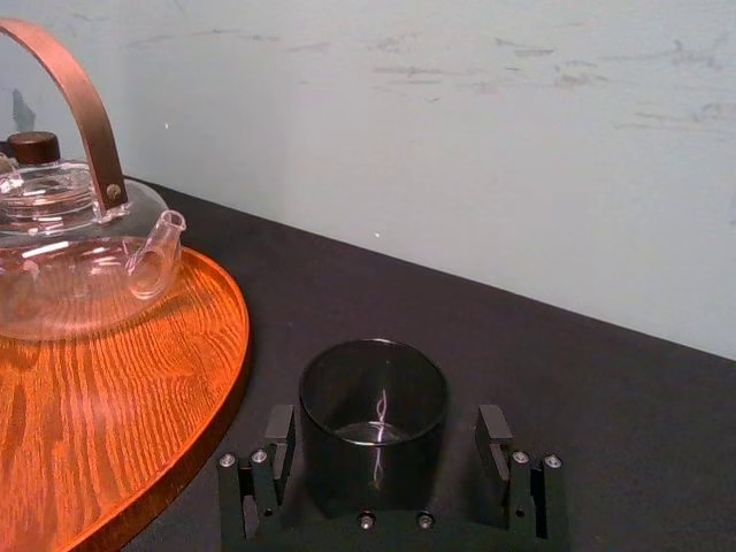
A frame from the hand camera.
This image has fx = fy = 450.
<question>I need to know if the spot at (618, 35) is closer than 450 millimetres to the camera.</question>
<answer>Yes</answer>
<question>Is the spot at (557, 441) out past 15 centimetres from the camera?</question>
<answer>Yes</answer>
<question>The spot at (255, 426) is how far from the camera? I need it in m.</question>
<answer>0.253 metres</answer>
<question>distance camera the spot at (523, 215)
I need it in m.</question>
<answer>0.362 metres</answer>
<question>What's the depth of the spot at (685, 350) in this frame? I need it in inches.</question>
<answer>12.9 inches</answer>
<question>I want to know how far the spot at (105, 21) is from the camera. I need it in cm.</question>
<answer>50.9 centimetres</answer>
